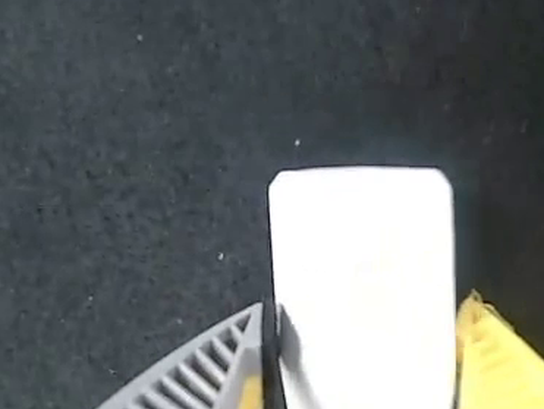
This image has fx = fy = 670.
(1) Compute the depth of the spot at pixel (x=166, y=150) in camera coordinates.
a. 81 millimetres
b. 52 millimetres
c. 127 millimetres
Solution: c
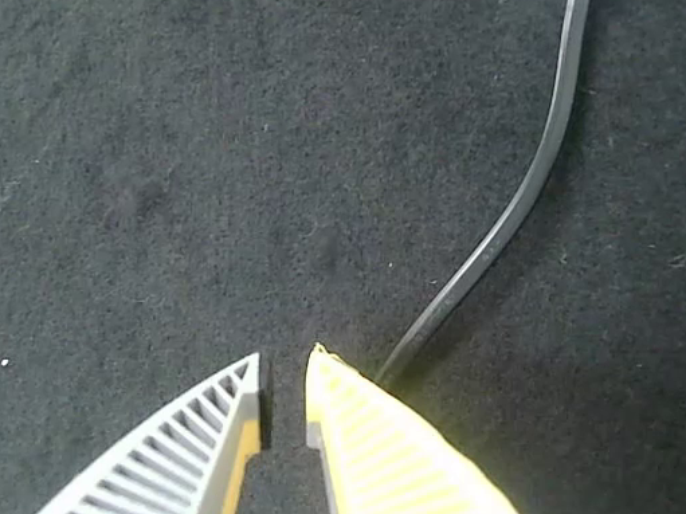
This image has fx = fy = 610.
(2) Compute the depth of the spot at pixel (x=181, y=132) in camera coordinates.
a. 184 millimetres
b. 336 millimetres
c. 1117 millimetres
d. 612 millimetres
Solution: a
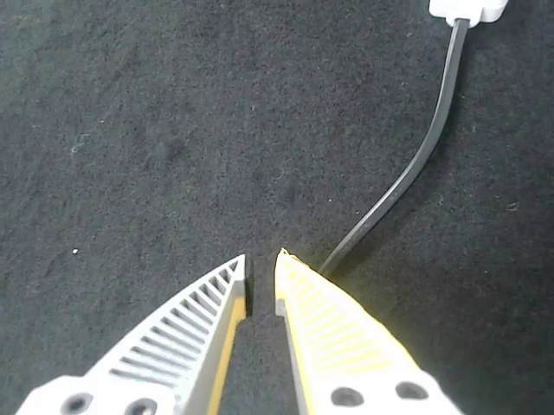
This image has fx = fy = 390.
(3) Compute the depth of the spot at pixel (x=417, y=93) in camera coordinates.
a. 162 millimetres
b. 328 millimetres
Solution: a
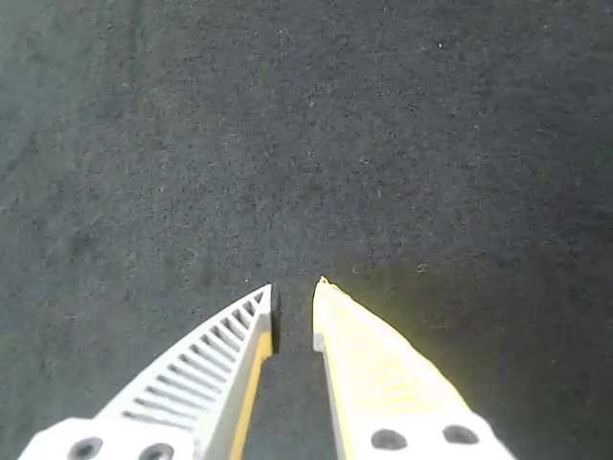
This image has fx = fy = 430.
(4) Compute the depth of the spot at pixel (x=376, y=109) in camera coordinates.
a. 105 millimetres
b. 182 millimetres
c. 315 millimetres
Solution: b
